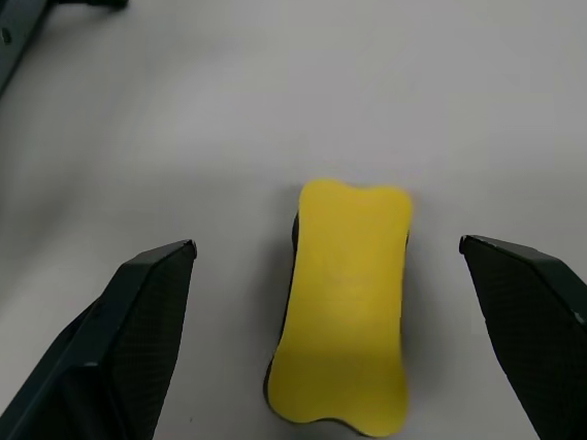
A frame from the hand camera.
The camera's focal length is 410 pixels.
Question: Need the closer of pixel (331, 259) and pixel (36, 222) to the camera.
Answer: pixel (331, 259)

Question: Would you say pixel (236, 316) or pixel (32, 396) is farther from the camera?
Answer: pixel (236, 316)

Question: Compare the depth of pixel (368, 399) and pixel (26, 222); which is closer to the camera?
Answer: pixel (368, 399)

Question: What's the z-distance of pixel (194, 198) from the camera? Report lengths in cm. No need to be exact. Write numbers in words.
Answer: sixteen centimetres

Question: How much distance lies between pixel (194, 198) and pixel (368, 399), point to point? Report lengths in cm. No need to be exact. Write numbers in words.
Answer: nine centimetres

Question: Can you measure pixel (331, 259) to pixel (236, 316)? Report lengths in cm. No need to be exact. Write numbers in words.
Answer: four centimetres

